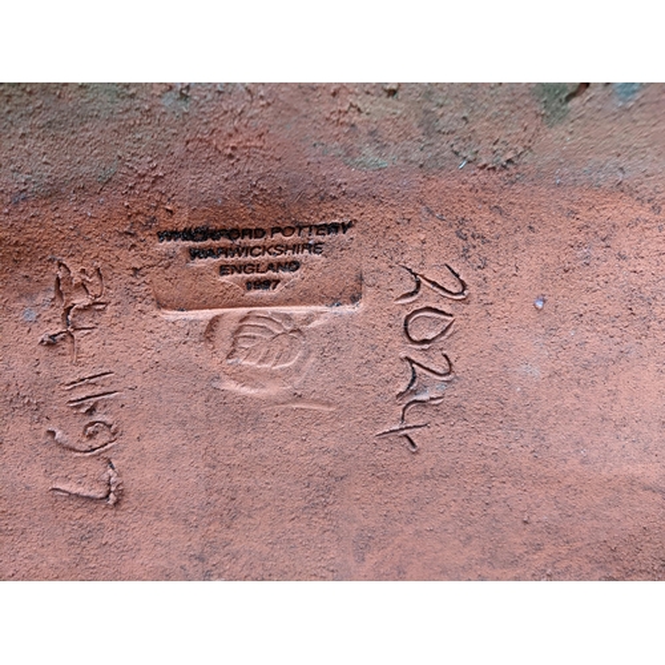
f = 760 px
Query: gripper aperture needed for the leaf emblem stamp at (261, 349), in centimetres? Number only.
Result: 2
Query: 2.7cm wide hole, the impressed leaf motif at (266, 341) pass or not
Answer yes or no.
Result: Yes.
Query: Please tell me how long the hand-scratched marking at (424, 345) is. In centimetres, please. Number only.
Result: 4
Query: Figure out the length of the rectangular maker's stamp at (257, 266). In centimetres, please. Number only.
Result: 4
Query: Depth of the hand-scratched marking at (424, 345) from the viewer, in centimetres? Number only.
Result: 17
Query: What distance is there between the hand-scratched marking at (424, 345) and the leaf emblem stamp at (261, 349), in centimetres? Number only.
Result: 4
